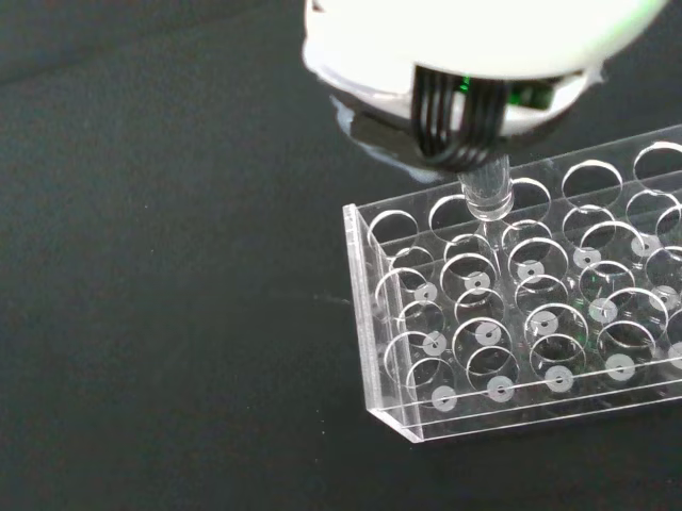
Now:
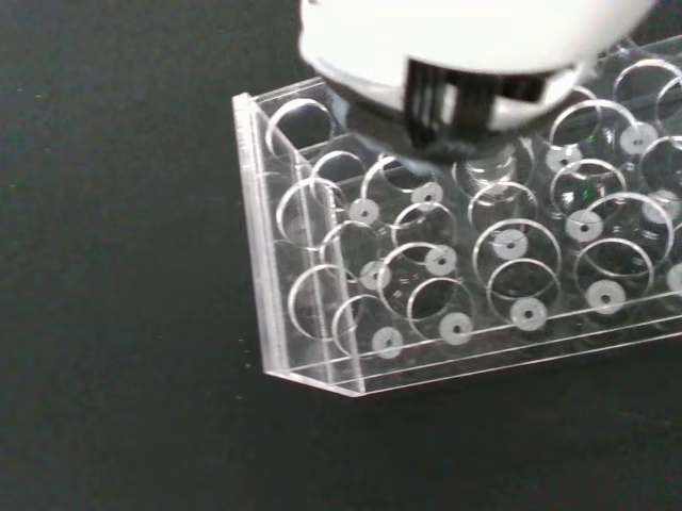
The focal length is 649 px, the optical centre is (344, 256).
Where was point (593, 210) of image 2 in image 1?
[610, 299]
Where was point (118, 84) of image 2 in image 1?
[224, 182]
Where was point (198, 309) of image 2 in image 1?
[286, 365]
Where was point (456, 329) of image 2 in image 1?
[500, 389]
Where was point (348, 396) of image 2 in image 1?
[411, 442]
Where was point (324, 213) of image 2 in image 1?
[397, 293]
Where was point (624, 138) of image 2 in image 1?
[634, 244]
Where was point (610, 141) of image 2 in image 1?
[623, 245]
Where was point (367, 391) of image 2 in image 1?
[425, 438]
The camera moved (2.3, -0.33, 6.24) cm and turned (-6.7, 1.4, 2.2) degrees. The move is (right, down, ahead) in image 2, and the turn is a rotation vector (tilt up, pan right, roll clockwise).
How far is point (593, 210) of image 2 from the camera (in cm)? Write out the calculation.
Same point in image 1: (610, 299)
Lens distortion: small
Without the rotation = (610, 299) rotated by (6.7, -1.4, -2.2) degrees = (592, 213)
Parallax in y = 213 - 210 = 3 px, too small to triangulate
Estimated depth ≈ 21.4 cm
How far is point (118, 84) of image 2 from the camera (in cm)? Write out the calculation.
Same point in image 1: (224, 182)
Lens distortion: small
Without the rotation = (224, 182) rotated by (6.7, -1.4, -2.2) degrees = (201, 108)
Parallax in x = 201 - 118 = 83 px
Pixels from centre = 201 - 344 = -143 px
Depth = (focal length × move right - pixels from centre × move ahead) / parallax = (649 × 2.3 - (-143) × 6.24) / 83 = (1492.7 - (-892.32)) / 83 = 2385.02 / 83 = 28.7 cm
